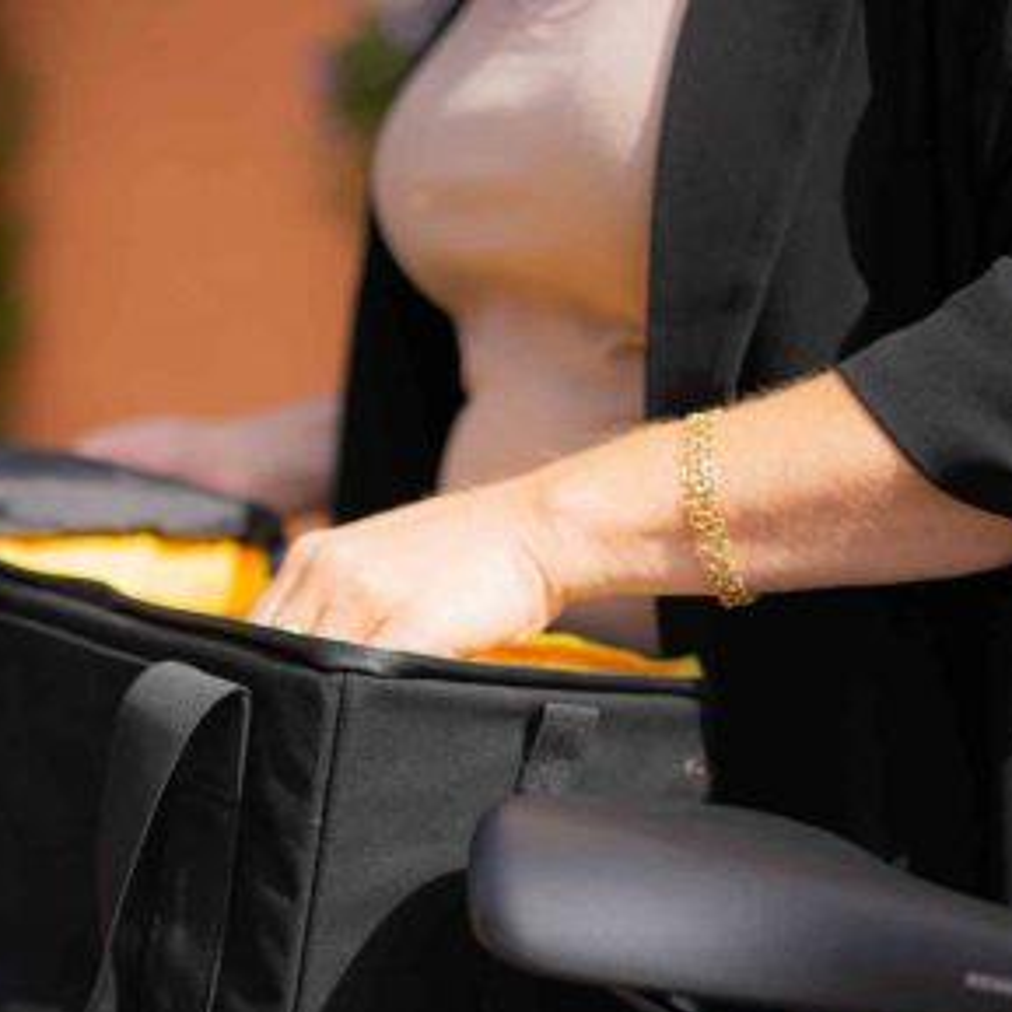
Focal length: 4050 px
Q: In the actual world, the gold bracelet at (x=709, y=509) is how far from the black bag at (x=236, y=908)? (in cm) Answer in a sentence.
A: The 3D distance between the gold bracelet at (x=709, y=509) and the black bag at (x=236, y=908) comes to 21.9 centimetres.
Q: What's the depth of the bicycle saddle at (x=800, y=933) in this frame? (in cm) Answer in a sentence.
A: The estimated depth of the bicycle saddle at (x=800, y=933) from the camera is 129.0 centimetres.
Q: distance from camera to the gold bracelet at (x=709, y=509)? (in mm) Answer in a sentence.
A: The gold bracelet at (x=709, y=509) appears at a camera distance of 1421 millimetres.
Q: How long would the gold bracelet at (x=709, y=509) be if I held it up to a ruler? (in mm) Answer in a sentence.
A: The maximum extent of the gold bracelet at (x=709, y=509) is roughly 69 millimetres.
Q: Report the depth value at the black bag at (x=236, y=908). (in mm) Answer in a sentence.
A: The black bag at (x=236, y=908) lies at roughly 1445 millimetres from the camera.
